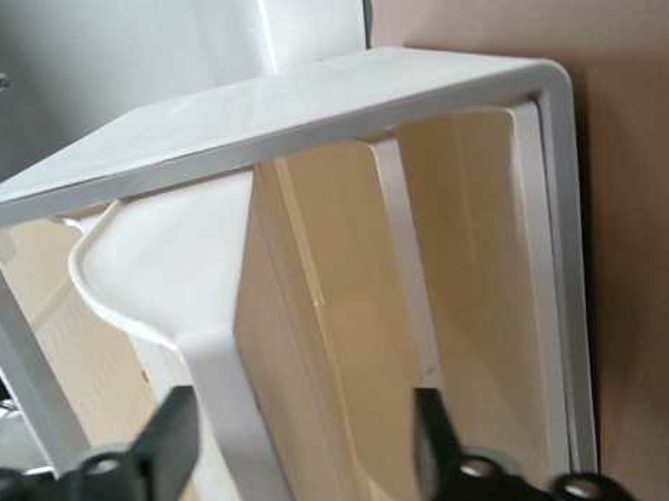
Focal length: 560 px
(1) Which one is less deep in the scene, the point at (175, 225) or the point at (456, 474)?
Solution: point at (456, 474)
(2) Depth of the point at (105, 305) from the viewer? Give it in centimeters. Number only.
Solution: 15.1
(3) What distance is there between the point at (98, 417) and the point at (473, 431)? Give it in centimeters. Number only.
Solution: 25.8
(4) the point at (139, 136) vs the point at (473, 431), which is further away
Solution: point at (473, 431)
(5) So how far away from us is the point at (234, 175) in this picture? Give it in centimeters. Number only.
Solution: 25.4
